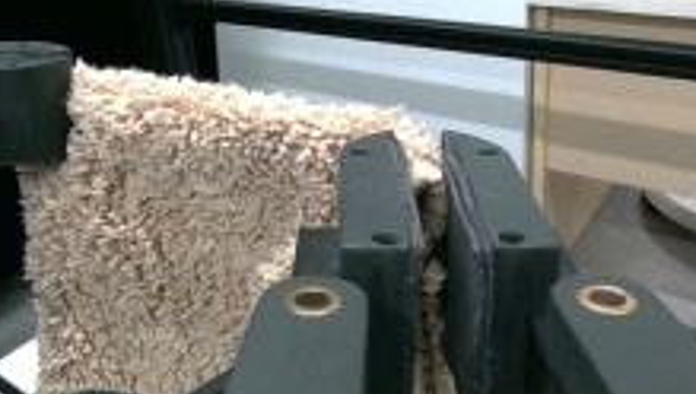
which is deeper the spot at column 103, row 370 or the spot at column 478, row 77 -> The spot at column 478, row 77
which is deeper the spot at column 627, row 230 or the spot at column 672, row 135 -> The spot at column 627, row 230
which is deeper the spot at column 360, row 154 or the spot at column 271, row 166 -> The spot at column 271, row 166
